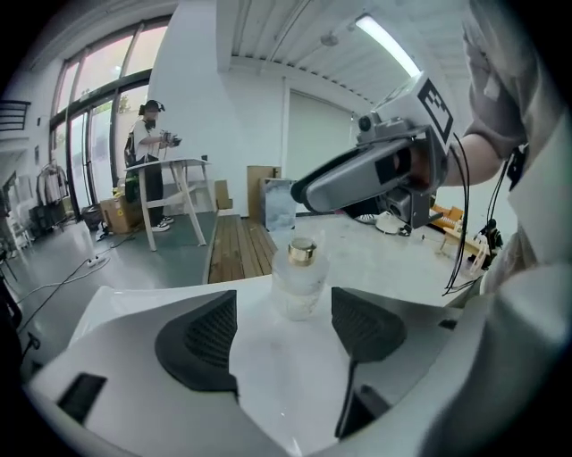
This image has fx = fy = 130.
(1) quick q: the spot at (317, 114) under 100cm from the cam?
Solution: no
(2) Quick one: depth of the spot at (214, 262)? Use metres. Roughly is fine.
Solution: Estimated at 1.05m.
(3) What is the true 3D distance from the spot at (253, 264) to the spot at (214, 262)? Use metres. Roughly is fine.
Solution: They're about 0.33m apart.
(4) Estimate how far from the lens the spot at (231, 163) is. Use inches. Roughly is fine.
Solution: Close to 78in.
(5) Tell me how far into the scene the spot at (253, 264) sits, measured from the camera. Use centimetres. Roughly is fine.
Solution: It's 111cm away.
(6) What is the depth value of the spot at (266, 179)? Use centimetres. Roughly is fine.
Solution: The camera is 185cm from the spot at (266, 179).
